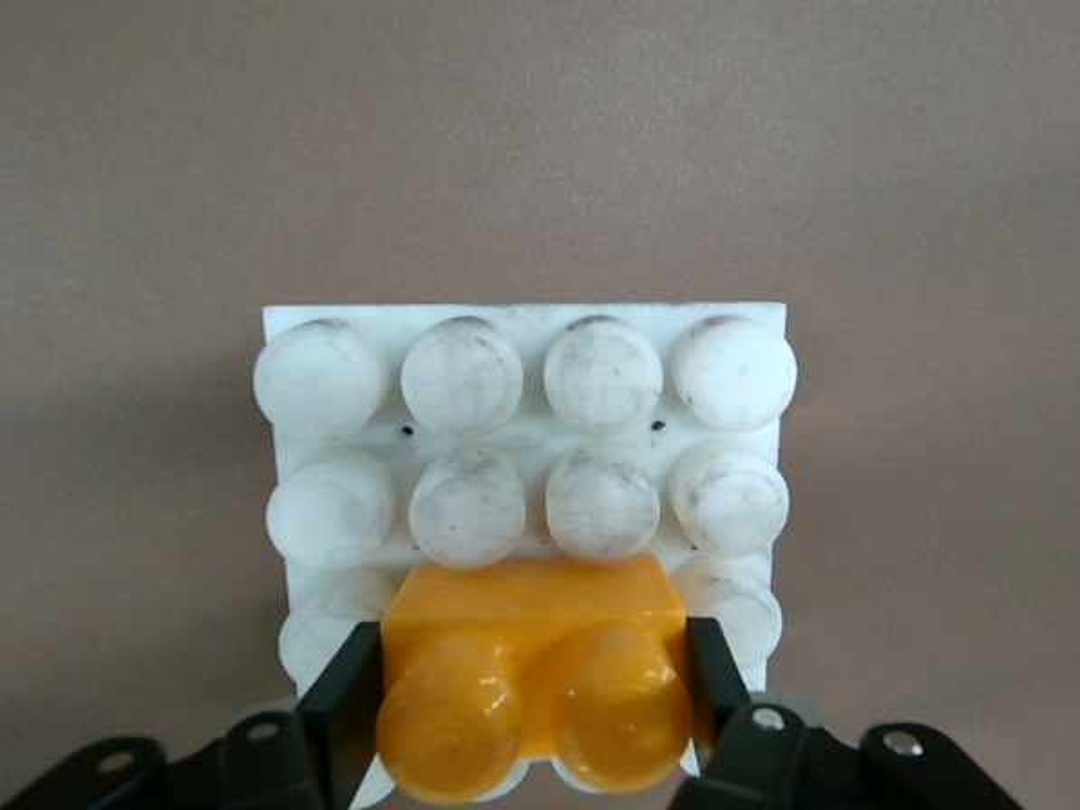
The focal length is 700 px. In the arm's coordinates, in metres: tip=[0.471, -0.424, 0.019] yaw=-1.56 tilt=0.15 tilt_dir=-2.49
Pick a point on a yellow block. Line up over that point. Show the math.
Yellow block: at (552, 657)
Going straight down, the gripper lands at: (540, 648)
Offset right in the picture ≈ 0.002 m
Offset up in the picture ≈ 0.012 m
Picture right, in the arm's axes = (cos(yaw), sin(yaw)) = (cos(-1.56), sin(-1.56)) = (0.011, -1.000)
Picture up, in the arm's axes = (-sin(yaw), cos(yaw)) = (1.000, 0.011)
Move = offset right · picture right + offset up · picture up = 0.002 · (0.011, -1.000) + 0.012 · (1.000, 0.011) = (0.012, -0.002) m
Goal = tip + move = (0.471, -0.424) + (0.012, -0.002) = (0.483, -0.426) m
Length of the move = √(0.012² + (-0.002)²) = 0.012 m
Lined up already (within 0.02 m)? 0.012 < 0.02, so yes
